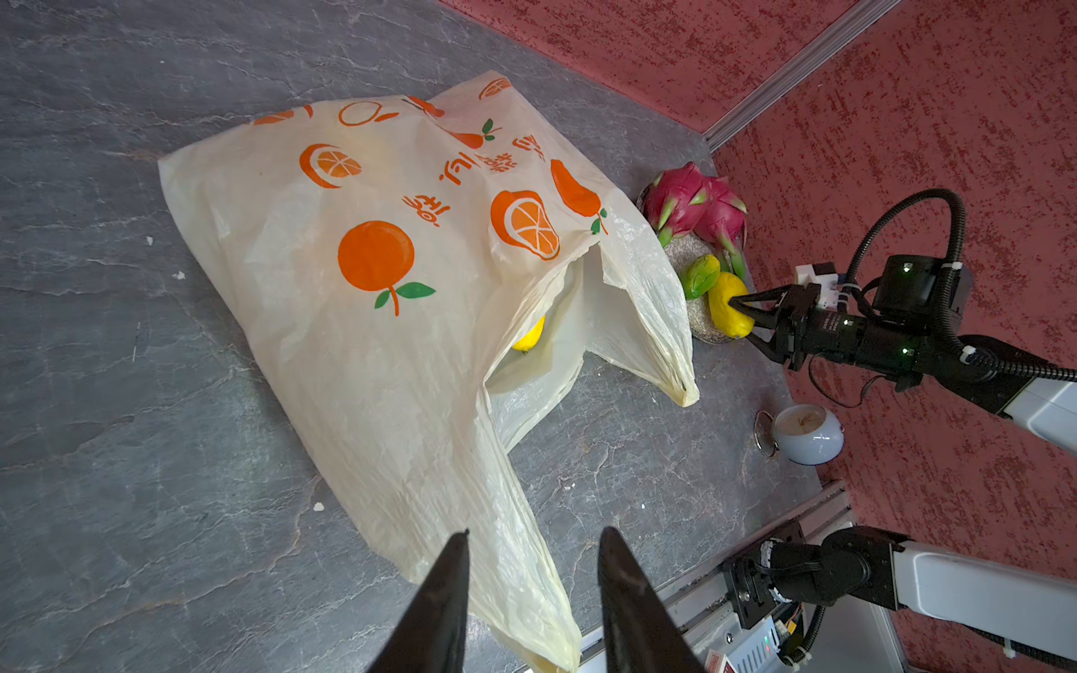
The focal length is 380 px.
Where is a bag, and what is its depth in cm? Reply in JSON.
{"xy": [390, 230], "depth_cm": 23.0}
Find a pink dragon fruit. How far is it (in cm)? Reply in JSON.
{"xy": [719, 225], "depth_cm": 60.5}
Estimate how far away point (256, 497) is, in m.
0.253
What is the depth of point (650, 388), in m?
0.497
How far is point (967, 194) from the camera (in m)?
0.575
